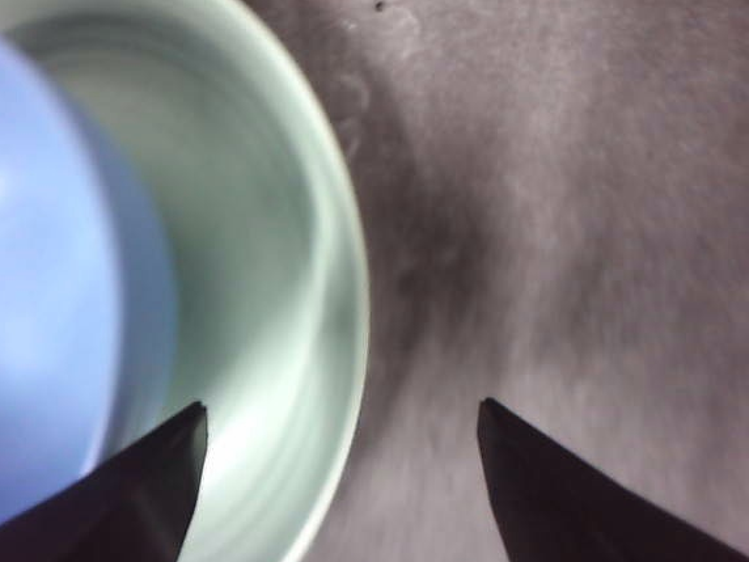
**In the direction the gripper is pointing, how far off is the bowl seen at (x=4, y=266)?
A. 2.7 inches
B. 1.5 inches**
A

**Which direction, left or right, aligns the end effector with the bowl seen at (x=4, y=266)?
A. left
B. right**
A

